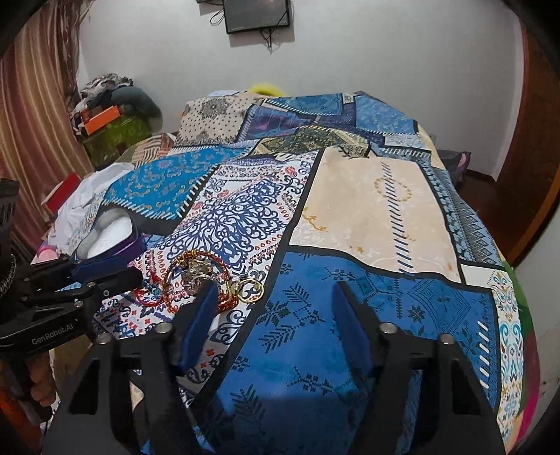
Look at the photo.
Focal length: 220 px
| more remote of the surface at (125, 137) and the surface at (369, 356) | surface at (125, 137) |
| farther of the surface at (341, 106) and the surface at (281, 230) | surface at (341, 106) |
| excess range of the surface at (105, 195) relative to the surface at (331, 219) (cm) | 13 |
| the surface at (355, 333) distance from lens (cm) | 8 |
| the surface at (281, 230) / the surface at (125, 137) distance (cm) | 168 |
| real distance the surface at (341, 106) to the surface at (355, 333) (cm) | 75 |
